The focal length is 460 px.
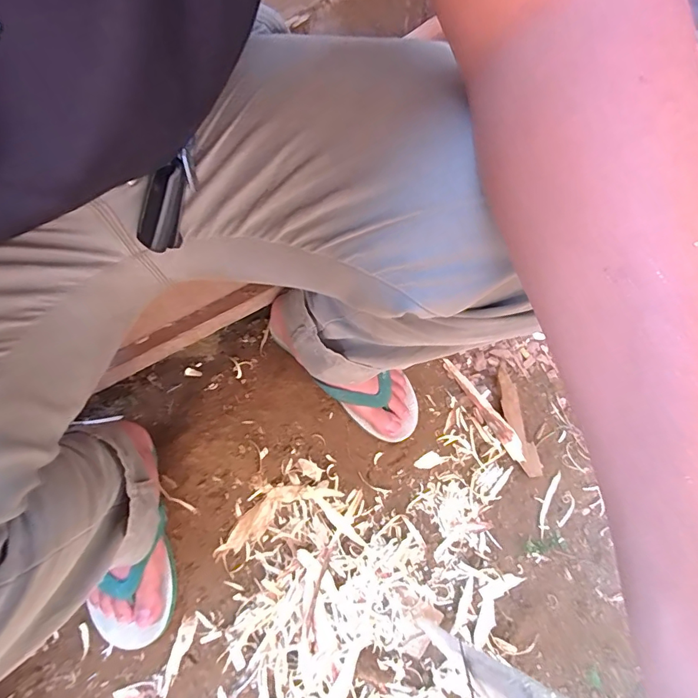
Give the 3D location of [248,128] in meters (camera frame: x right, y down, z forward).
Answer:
(-0.071, -0.158, 0.343)

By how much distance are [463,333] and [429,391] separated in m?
0.352

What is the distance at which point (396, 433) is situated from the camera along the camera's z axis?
2.044 feet

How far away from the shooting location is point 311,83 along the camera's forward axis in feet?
1.087

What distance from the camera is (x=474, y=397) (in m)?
0.669

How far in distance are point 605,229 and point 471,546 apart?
0.538 metres

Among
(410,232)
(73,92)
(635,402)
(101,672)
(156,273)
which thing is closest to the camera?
(635,402)

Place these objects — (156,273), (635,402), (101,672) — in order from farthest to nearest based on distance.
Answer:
(101,672), (156,273), (635,402)

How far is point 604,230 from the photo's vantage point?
0.548ft

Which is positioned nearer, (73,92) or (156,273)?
(73,92)

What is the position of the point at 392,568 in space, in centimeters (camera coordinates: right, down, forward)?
(5.6, 27.6, 56.1)

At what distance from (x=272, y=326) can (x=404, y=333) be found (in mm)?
344

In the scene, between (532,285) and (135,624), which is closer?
(532,285)

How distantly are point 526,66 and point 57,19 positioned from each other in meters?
0.177

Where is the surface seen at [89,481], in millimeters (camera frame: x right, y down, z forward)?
(-231, 120, 421)

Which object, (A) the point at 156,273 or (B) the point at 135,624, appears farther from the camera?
(B) the point at 135,624

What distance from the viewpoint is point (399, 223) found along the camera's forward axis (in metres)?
0.281

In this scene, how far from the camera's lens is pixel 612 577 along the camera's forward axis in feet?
1.949

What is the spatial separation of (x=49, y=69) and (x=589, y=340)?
0.750 ft

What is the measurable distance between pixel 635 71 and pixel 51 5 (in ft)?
0.688

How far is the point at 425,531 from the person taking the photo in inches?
23.24

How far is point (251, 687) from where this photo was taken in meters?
0.513

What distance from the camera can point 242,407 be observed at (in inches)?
25.35
